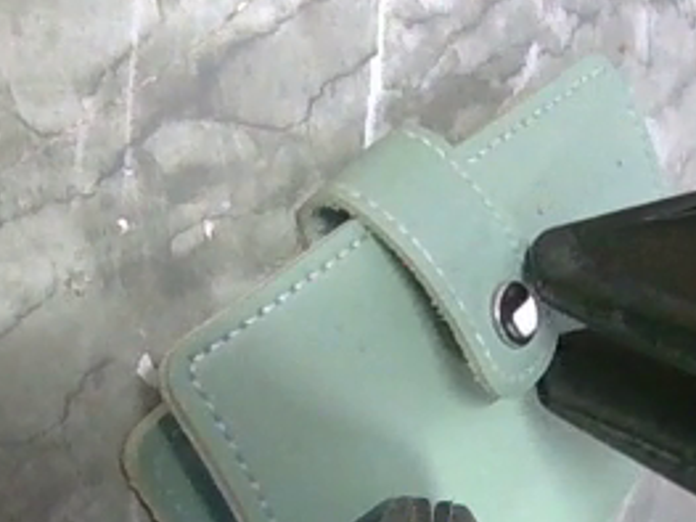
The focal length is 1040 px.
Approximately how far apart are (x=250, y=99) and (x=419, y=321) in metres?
0.039

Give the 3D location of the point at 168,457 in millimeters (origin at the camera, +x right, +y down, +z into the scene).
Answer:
(-24, 26, 138)

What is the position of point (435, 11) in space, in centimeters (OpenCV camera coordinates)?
(1.5, -4.0, 17.4)

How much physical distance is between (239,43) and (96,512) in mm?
66

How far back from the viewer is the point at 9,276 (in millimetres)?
125

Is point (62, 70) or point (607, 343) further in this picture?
point (607, 343)

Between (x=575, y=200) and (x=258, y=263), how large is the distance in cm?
5.5

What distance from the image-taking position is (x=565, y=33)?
0.651ft

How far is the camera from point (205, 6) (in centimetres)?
14.5

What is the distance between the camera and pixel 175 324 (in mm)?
140

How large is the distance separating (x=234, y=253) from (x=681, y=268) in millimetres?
62

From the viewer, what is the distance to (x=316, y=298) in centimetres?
13.8

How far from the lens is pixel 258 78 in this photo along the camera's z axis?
0.492ft

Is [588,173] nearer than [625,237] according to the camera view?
No

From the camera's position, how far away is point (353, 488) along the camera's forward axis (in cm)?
14.0

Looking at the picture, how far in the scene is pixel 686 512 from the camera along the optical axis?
0.229 m

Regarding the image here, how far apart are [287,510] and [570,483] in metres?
0.065

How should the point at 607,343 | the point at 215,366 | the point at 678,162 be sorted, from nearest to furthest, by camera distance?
the point at 215,366 → the point at 607,343 → the point at 678,162

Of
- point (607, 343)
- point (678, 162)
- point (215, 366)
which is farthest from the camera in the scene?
point (678, 162)

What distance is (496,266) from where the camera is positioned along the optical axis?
15.0 cm

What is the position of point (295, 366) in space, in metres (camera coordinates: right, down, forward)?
(-0.007, 0.014, 0.135)

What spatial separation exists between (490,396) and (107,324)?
60mm
